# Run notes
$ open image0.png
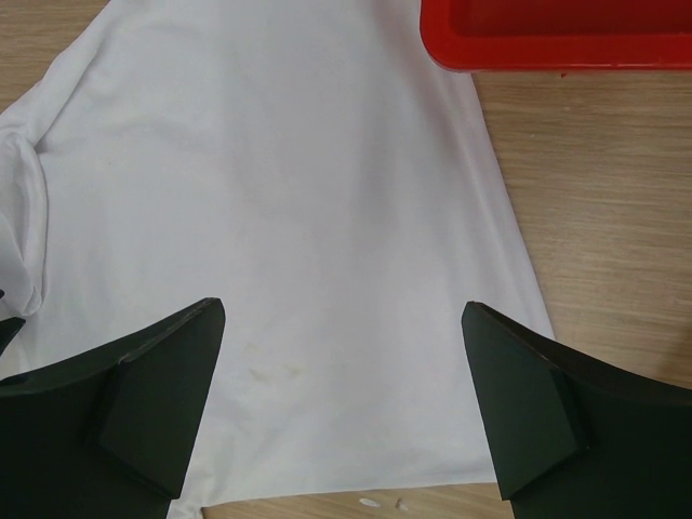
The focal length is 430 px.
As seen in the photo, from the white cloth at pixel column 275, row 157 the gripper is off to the right.
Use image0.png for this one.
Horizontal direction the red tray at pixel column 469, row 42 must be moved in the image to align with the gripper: left.
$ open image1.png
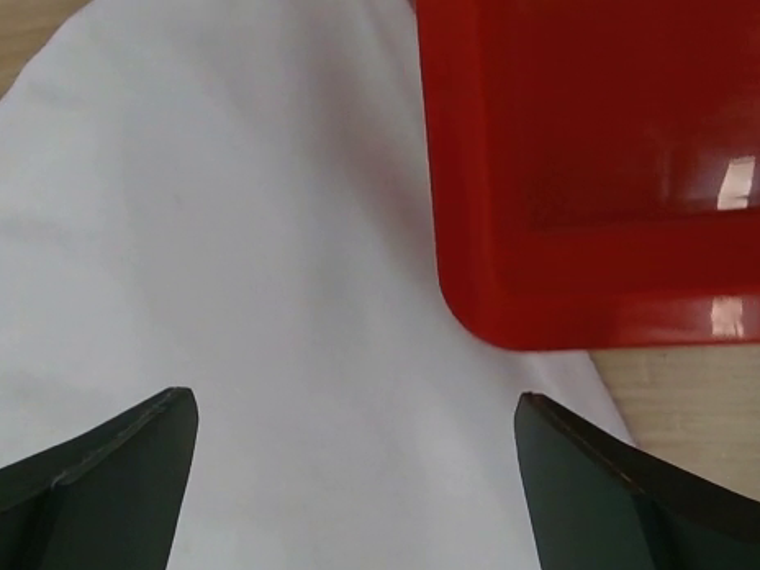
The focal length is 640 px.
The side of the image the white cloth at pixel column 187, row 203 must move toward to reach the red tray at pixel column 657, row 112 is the right.
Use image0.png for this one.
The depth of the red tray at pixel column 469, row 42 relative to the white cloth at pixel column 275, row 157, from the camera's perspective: closer.
